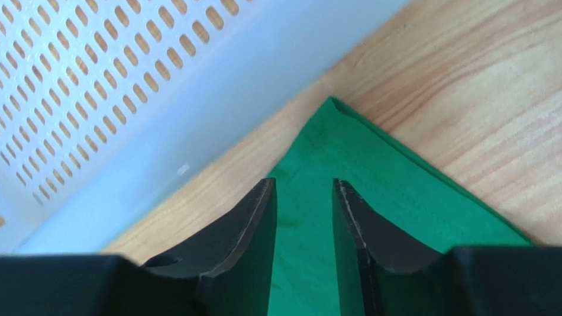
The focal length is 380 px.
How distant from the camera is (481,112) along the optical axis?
0.474ft

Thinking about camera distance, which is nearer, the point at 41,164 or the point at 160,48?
the point at 160,48

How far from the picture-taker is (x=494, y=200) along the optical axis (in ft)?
0.502

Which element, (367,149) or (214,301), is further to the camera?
(367,149)

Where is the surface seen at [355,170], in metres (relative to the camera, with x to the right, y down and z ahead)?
(0.034, 0.005, 0.171)

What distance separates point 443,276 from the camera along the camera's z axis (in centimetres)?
3.5

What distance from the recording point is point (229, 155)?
19.3 centimetres

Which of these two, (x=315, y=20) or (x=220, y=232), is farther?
(x=315, y=20)

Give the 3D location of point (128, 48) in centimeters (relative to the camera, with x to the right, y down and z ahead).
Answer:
(-7.6, -5.4, 19.2)

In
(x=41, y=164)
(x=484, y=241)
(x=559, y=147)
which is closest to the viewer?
(x=559, y=147)

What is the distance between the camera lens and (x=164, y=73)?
191 mm

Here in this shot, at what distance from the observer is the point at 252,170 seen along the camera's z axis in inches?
7.51

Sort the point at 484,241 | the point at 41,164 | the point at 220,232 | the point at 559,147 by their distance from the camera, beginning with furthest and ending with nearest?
1. the point at 41,164
2. the point at 484,241
3. the point at 559,147
4. the point at 220,232

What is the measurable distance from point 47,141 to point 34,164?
2.2 centimetres

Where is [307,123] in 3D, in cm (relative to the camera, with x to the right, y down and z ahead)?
(1.2, -1.5, 17.2)

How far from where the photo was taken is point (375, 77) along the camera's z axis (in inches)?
6.11

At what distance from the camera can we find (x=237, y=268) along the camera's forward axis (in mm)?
73

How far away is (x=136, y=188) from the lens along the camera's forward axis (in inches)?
8.76

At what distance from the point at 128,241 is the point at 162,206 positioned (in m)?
0.040

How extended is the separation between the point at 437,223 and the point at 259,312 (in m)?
0.097

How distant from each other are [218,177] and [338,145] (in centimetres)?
6.7

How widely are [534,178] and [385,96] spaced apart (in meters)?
0.067

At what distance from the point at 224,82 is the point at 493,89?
116 millimetres
